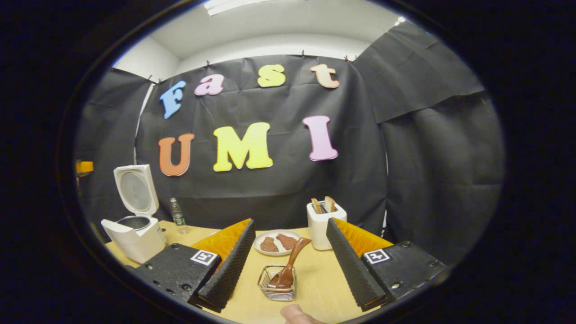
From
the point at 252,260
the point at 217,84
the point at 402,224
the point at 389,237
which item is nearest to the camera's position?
the point at 252,260

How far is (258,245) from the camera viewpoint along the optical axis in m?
0.478

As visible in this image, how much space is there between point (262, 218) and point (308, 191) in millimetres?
316

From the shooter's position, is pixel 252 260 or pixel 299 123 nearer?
pixel 252 260

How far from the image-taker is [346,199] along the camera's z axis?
0.791 meters

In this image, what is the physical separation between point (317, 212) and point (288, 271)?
28.9 centimetres

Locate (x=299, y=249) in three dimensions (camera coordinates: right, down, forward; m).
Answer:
(0.026, 0.225, 0.285)

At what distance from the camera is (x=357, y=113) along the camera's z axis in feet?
2.678

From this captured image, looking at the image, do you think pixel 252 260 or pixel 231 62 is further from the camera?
pixel 231 62

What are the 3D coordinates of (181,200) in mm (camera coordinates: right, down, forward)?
(-685, 259, 696)

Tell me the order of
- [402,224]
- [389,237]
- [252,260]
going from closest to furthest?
[252,260], [402,224], [389,237]

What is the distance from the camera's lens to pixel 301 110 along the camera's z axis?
2.703 ft

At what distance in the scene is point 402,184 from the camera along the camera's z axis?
64.1 centimetres

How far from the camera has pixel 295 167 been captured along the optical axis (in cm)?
77.6

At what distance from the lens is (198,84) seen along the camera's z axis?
75.4cm

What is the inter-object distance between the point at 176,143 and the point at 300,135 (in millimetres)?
807

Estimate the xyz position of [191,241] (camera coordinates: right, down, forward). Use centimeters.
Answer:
(-44.9, 40.0, 45.3)

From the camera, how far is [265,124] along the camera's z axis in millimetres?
819

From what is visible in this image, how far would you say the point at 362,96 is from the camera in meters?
0.812

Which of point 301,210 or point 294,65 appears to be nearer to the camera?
point 301,210

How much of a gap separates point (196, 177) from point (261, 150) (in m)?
0.448

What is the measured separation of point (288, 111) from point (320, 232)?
0.760 m

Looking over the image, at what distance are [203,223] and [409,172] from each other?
1.281 metres
